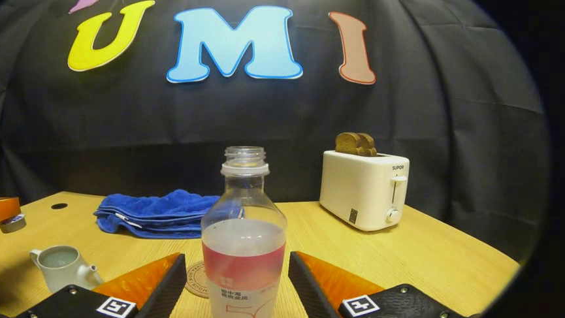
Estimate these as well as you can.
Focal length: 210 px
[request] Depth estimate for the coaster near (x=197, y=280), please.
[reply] 195 millimetres.
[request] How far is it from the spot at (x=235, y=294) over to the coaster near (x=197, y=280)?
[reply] Straight line: 119 millimetres.
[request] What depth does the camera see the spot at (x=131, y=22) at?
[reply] Estimated at 420 millimetres.
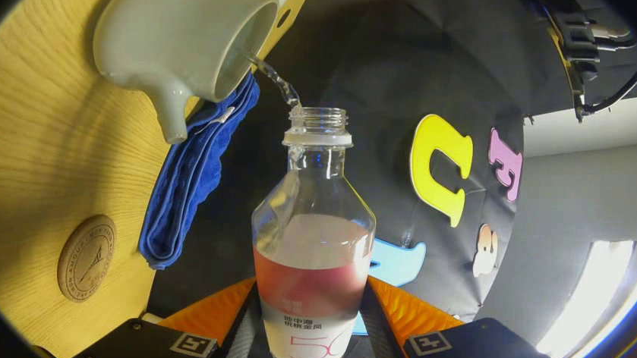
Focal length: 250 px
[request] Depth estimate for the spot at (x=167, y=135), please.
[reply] 75 millimetres.
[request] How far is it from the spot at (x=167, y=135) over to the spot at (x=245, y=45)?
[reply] Straight line: 66 millimetres.
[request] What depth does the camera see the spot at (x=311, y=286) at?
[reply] Estimated at 93 millimetres.
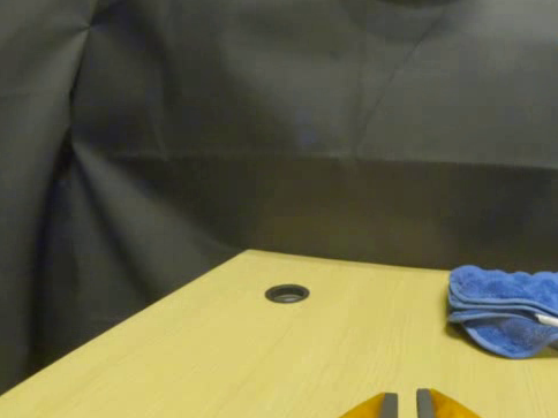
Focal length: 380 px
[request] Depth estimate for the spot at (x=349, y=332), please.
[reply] 371 millimetres.
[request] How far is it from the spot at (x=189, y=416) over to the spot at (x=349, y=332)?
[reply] Straight line: 202 millimetres.
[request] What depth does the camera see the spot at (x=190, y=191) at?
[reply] Estimated at 642 millimetres.
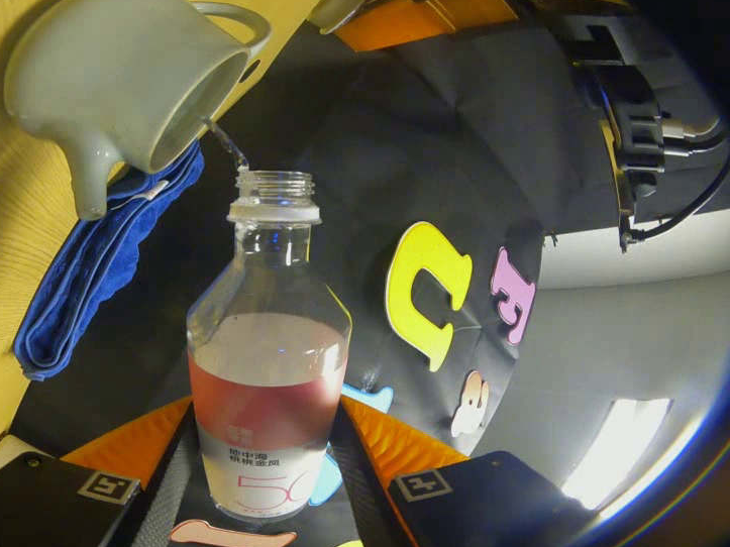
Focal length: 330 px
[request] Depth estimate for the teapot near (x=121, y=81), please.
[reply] 48 millimetres.
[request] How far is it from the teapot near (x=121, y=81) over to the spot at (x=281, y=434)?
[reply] Straight line: 127 millimetres.
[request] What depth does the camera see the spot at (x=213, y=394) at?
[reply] Estimated at 89 millimetres.
